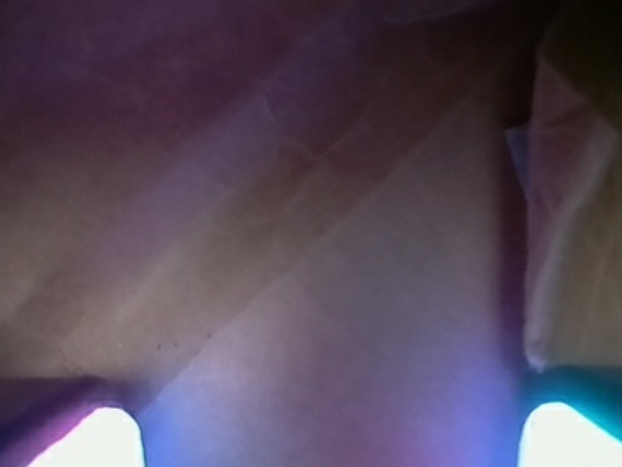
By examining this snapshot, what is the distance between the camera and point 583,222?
6.9 cm

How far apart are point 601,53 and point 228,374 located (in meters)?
0.07

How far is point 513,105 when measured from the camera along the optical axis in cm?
7.4

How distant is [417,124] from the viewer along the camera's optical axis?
0.240 ft

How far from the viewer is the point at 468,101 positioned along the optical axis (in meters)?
0.07

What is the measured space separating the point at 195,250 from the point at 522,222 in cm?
4.6

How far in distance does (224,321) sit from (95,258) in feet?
0.07

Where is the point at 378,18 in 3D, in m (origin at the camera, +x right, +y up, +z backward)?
(0.011, 0.034, -0.078)

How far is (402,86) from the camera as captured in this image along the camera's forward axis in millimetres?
75

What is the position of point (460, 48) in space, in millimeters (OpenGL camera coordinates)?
(24, 29, -77)

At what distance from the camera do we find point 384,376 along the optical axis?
64 millimetres

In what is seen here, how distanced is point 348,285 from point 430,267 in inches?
0.46

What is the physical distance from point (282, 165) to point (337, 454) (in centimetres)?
4.0

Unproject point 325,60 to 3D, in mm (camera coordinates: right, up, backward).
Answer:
(2, 27, -76)

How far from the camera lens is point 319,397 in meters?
0.06

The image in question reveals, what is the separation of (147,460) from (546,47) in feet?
0.27

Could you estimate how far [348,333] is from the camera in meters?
0.07

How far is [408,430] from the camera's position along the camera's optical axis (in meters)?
0.06
